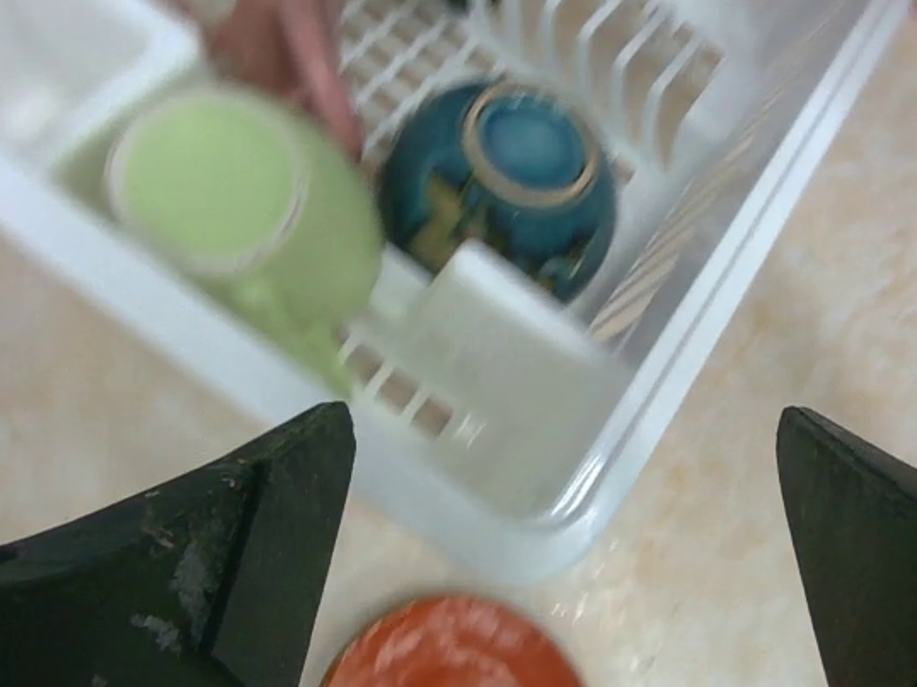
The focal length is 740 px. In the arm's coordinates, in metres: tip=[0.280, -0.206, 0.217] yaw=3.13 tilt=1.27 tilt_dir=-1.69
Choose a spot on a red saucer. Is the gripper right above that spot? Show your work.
Red saucer: at (454, 672)
Going straight down, the gripper lands at: (414, 537)
Offset right in the picture ≈ 0.019 m
Offset up in the picture ≈ -0.055 m
Picture right, in the arm's axes = (cos(yaw), sin(yaw)) = (cos(3.13), sin(3.13)) = (-1.000, 0.012)
Picture up, in the arm's axes = (-sin(yaw), cos(yaw)) = (-0.012, -1.000)
Move = offset right · picture right + offset up · picture up = 0.019 · (-1.000, 0.012) + (-0.055) · (-0.012, -1.000) = (-0.018, 0.055) m
Goal = tip + move = (0.280, -0.206) + (-0.018, 0.055) = (0.262, -0.151) m
Length of the move = √((-0.018)² + 0.055²) = 0.058 m
Lined up (within 0.02 m)? 0.058 ≥ 0.02, so no
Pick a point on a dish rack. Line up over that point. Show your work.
Dish rack: at (720, 92)
Going straight down, the gripper lands at: (414, 537)
Offset right in the picture ≈ 0.139 m
Offset up in the picture ≈ 0.234 m
Picture right, in the arm's axes = (cos(yaw), sin(yaw)) = (cos(3.13), sin(3.13)) = (-1.000, 0.012)
Picture up, in the arm's axes = (-sin(yaw), cos(yaw)) = (-0.012, -1.000)
Move = offset right · picture right + offset up · picture up = 0.139 · (-1.000, 0.012) + 0.234 · (-0.012, -1.000) = (-0.142, -0.232) m
Goal = tip + move = (0.280, -0.206) + (-0.142, -0.232) = (0.138, -0.438) m
Length of the move = √((-0.142)² + (-0.232)²) = 0.272 m
Lined up before moving (within 0.02 m)? 0.272 ≥ 0.02, so no
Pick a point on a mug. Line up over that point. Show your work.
Mug: at (237, 193)
Going straight down, the gripper lands at: (414, 537)
Offset right in the picture ≈ -0.077 m
Offset up in the picture ≈ 0.079 m
Picture right, in the arm's axes = (cos(yaw), sin(yaw)) = (cos(3.13), sin(3.13)) = (-1.000, 0.012)
Picture up, in the arm's axes = (-sin(yaw), cos(yaw)) = (-0.012, -1.000)
Move = offset right · picture right + offset up · picture up = -0.077 · (-1.000, 0.012) + 0.079 · (-0.012, -1.000) = (0.076, -0.080) m
Goal = tip + move = (0.280, -0.206) + (0.076, -0.080) = (0.356, -0.286) m
Length of the move = √(0.076² + (-0.080)²) = 0.110 m
Lined up before moving (within 0.02 m)? 0.110 ≥ 0.02, so no
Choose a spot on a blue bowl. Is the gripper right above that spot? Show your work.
Blue bowl: at (495, 173)
Going straight down, the gripper lands at: (414, 537)
Offset right in the picture ≈ 0.011 m
Offset up in the picture ≈ 0.140 m
Picture right, in the arm's axes = (cos(yaw), sin(yaw)) = (cos(3.13), sin(3.13)) = (-1.000, 0.012)
Picture up, in the arm's axes = (-sin(yaw), cos(yaw)) = (-0.012, -1.000)
Move = offset right · picture right + offset up · picture up = 0.011 · (-1.000, 0.012) + 0.140 · (-0.012, -1.000) = (-0.013, -0.140) m
Goal = tip + move = (0.280, -0.206) + (-0.013, -0.140) = (0.267, -0.346) m
Length of the move = √((-0.013)² + (-0.140)²) = 0.141 m
Lined up (within 0.02 m)? 0.141 ≥ 0.02, so no
